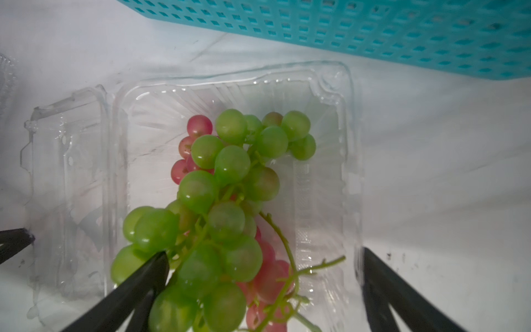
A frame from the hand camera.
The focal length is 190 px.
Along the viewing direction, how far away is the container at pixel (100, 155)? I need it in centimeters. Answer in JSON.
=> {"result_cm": 16.8}
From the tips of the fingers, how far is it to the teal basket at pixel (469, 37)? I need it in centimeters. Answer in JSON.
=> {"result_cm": 14.1}
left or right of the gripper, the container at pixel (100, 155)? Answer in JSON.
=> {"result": "left"}
